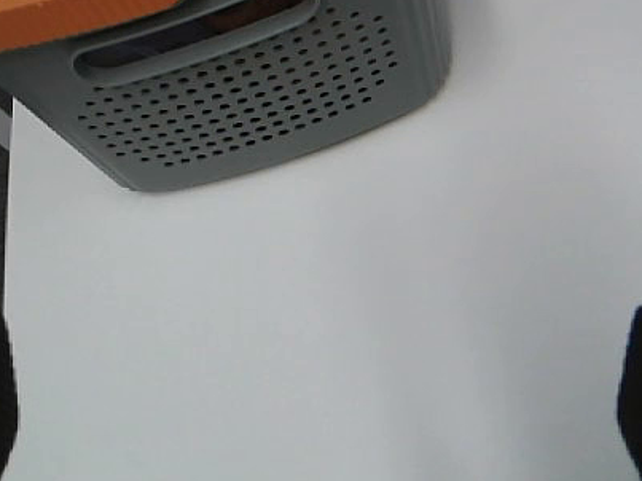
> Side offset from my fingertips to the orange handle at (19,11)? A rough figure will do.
Should be 12 cm to the left.
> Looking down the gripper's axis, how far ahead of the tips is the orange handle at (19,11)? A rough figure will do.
23 cm ahead.
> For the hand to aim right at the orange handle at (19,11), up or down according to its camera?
Looks like up.
